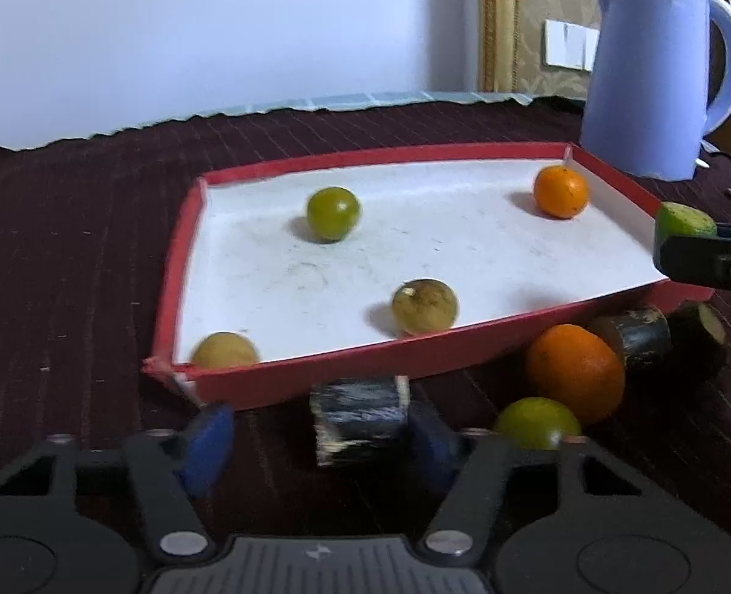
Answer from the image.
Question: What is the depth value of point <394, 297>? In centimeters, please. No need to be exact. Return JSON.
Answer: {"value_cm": 21}

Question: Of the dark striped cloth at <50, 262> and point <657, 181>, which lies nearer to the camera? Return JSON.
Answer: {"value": "dark striped cloth at <50, 262>"}

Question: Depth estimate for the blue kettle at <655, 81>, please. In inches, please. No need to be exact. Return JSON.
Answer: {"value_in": 14}

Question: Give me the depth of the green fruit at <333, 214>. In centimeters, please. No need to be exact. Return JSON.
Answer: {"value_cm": 27}

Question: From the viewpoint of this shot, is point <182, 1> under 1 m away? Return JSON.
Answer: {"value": true}

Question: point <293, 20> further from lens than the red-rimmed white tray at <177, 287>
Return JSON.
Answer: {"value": true}

